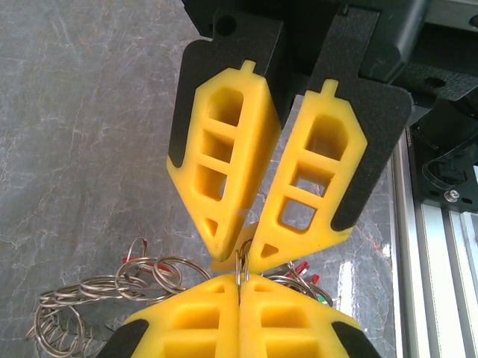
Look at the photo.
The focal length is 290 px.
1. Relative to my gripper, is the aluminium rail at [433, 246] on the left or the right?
right
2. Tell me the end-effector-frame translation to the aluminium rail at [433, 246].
right by 19.5 cm; down by 11.5 cm; forward by 16.7 cm
